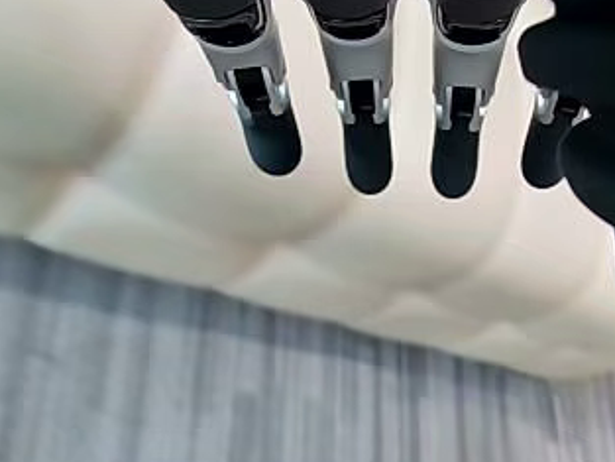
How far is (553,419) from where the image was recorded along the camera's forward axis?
1.143 meters

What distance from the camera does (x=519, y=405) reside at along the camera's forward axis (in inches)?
42.85

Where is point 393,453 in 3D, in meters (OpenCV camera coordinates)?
(0.123, 0.323, 0.860)

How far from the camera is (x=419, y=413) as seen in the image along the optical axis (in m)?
0.916

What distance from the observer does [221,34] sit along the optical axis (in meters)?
0.138

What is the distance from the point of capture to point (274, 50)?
15.0 cm

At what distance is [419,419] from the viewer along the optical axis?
91.2 centimetres

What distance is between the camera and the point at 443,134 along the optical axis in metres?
0.175

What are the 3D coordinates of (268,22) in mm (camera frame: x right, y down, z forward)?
(-7, -44, 141)

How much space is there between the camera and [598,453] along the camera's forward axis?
3.990 ft

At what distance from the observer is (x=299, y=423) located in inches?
30.62

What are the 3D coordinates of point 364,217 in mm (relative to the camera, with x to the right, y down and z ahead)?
(50, -12, 539)
